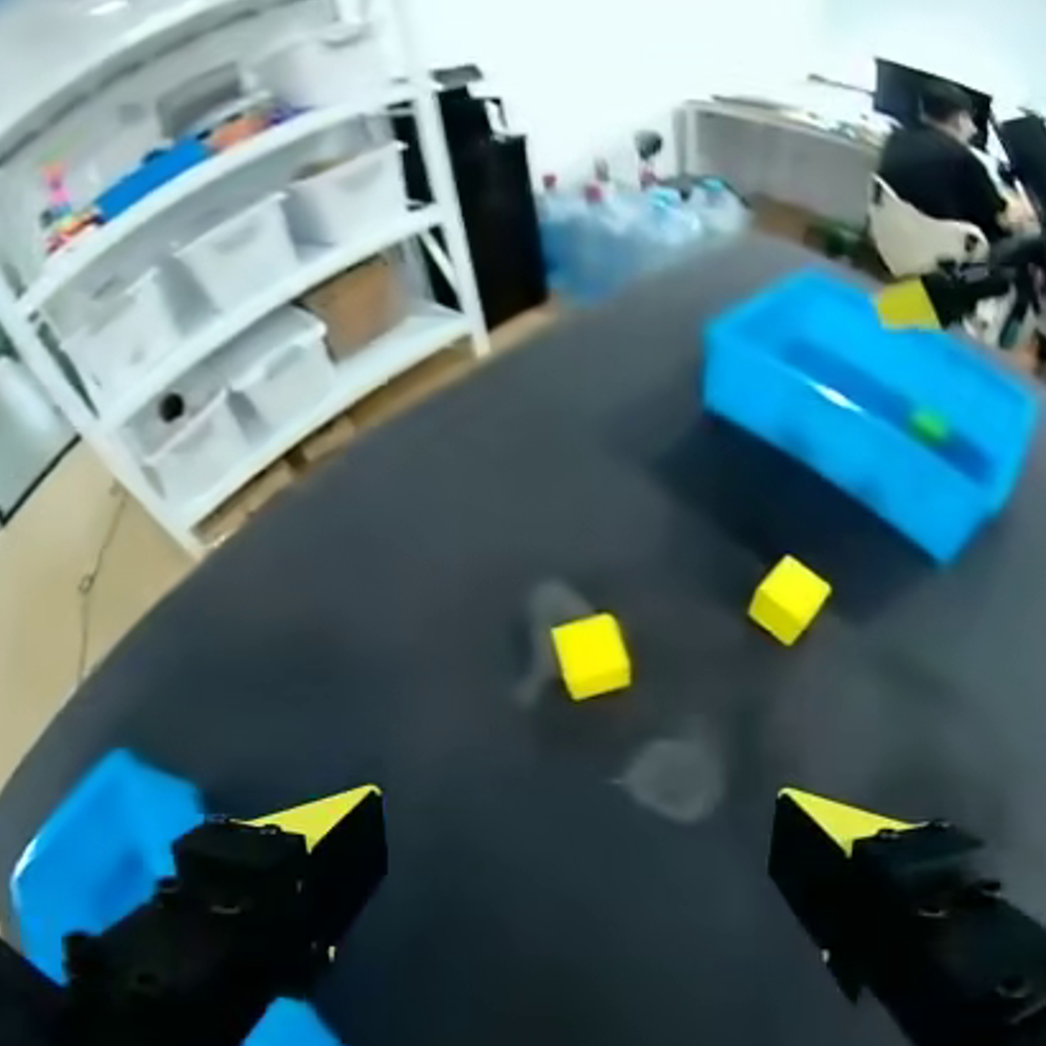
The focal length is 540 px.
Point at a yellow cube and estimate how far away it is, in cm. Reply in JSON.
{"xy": [792, 595], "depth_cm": 26.9}
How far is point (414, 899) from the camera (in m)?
0.233
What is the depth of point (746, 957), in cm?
20.8
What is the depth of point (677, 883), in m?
0.230
